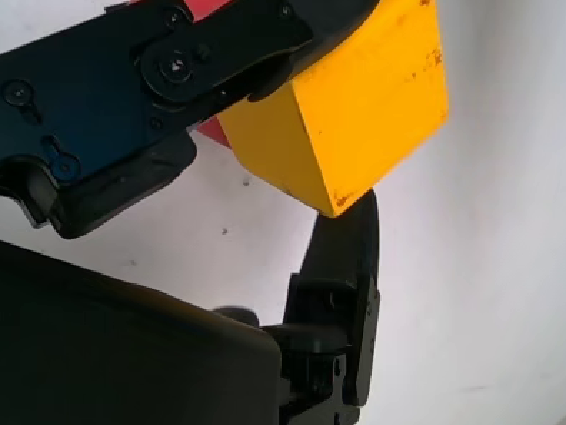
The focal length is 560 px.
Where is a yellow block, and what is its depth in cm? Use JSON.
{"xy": [356, 103], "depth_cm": 13.5}
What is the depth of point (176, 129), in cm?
8.9
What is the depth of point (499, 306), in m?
0.513
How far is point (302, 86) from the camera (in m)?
0.122
